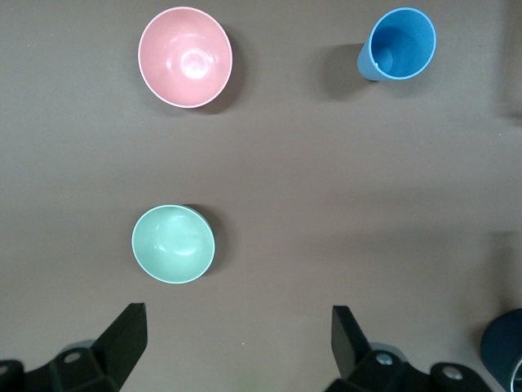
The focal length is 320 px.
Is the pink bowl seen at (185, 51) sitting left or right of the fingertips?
left

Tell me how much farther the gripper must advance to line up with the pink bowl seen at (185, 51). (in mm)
350 mm

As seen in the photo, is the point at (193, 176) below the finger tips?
no

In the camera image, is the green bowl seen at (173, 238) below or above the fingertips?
above

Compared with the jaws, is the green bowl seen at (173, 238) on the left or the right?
left

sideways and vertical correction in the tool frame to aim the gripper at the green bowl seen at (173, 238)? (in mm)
left 143 mm and down 58 mm

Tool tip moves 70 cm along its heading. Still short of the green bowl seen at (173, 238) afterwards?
no

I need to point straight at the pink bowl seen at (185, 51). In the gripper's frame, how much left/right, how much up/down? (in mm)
left 105 mm and up 246 mm

